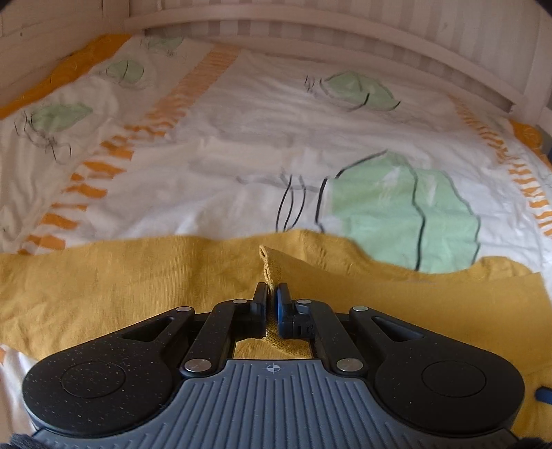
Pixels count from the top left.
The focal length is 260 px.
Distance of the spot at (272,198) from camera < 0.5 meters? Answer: yes
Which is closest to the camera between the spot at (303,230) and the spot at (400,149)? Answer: the spot at (303,230)
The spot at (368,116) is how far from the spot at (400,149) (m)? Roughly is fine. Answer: 0.16 meters
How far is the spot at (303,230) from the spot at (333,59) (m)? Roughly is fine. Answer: 0.85 meters
